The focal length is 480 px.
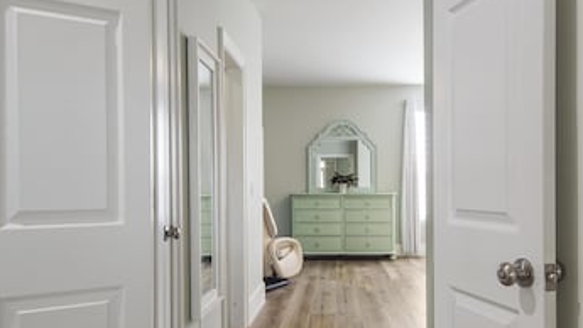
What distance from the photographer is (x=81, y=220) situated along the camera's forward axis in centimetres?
142

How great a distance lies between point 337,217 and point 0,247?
5.65 m

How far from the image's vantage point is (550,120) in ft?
3.30

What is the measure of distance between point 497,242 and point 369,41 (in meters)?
4.27

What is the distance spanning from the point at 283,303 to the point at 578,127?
11.6 ft

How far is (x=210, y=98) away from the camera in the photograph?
2.97 metres

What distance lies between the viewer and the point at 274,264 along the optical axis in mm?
5223

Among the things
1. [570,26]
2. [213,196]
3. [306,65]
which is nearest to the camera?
[570,26]

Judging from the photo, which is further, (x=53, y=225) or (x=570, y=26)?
(x=53, y=225)

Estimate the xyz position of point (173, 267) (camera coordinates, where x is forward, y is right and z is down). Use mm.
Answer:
(1929, -462, 414)

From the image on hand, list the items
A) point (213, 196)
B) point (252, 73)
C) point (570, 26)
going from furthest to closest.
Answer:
point (252, 73)
point (213, 196)
point (570, 26)

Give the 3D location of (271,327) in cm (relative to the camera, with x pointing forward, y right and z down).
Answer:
(354, -14, 121)

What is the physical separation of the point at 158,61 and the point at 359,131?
5849mm

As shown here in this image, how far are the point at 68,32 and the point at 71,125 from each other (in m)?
0.26

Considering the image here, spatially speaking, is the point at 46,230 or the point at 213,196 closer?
the point at 46,230

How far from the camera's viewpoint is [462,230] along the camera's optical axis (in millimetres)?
1266

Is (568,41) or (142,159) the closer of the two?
(568,41)

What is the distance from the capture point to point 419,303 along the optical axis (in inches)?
163

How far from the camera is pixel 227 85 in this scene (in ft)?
12.1

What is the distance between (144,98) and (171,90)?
1.66 ft

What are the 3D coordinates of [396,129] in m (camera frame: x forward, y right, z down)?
(7.32, 1.61, -0.52)

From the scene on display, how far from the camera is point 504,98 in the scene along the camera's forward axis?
44.4 inches

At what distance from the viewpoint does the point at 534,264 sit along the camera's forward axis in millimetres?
1008
